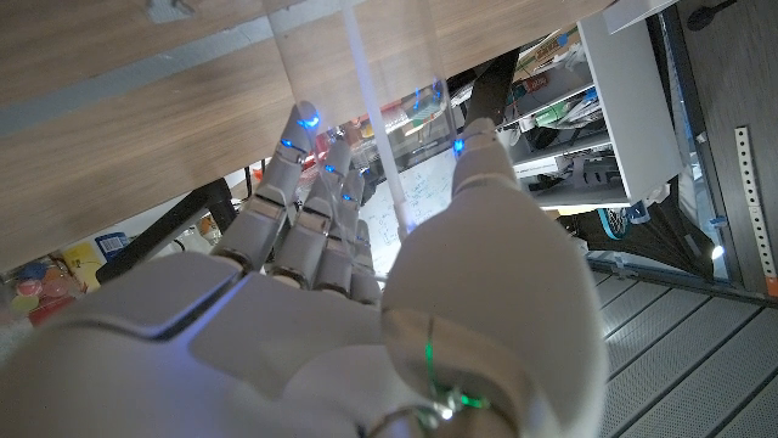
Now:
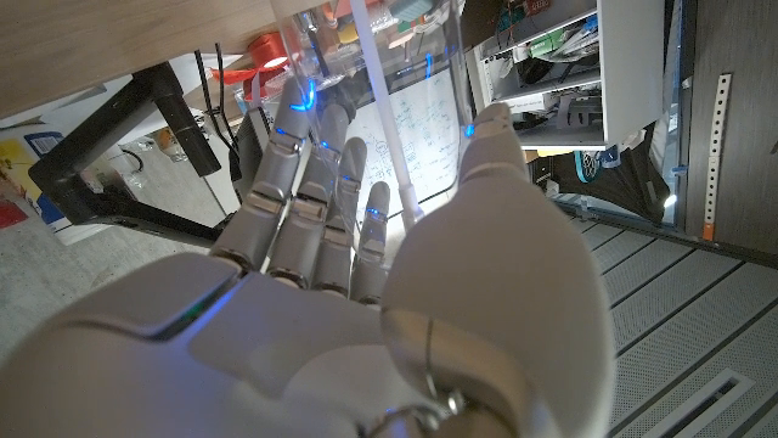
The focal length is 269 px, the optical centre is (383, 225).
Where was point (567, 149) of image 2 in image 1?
[589, 207]
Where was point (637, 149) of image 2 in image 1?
[665, 202]
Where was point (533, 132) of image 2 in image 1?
[550, 192]
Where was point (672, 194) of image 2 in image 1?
[717, 246]
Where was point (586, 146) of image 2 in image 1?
[609, 203]
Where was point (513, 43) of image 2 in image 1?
[518, 116]
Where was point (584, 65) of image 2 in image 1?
[591, 129]
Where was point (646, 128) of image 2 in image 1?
[669, 182]
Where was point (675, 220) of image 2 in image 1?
[729, 276]
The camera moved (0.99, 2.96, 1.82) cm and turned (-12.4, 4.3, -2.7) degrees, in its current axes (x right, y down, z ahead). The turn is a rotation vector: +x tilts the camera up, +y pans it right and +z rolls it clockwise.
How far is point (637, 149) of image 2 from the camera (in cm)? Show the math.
Same point in image 1: (665, 202)
Lens distortion: small
Corrected for the turn = (665, 202) rotated by (12.4, -4.3, 2.7) degrees = (637, 158)
Shift in y = 158 - 149 = 9 px, too small to triangulate
Depth by eye: about 166.7 cm
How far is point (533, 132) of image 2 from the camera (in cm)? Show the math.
Same point in image 1: (550, 192)
Lens distortion: small
Corrected for the turn = (550, 192) rotated by (12.4, -4.3, 2.7) degrees = (533, 141)
Shift in y = 141 - 132 = 9 px, too small to triangulate
Depth by eye: about 205.9 cm
